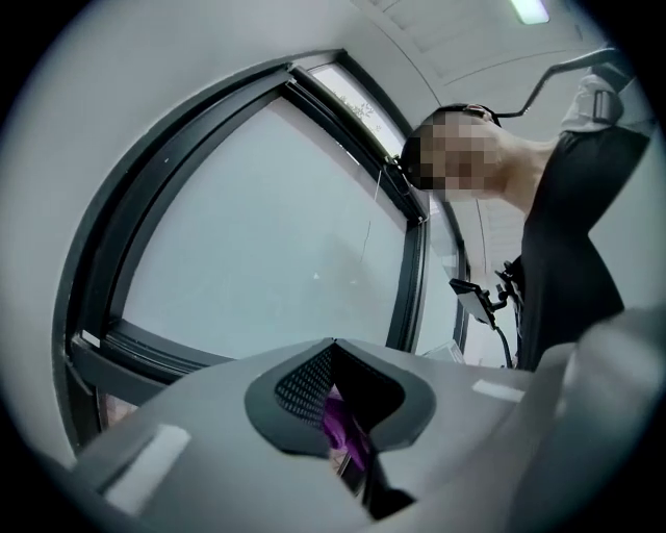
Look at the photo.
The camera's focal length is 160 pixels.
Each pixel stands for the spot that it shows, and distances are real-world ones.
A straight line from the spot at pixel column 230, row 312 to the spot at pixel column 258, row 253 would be 5 in long.
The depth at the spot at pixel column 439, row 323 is 46 in.
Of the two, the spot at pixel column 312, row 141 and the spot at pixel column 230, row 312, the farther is the spot at pixel column 312, row 141.
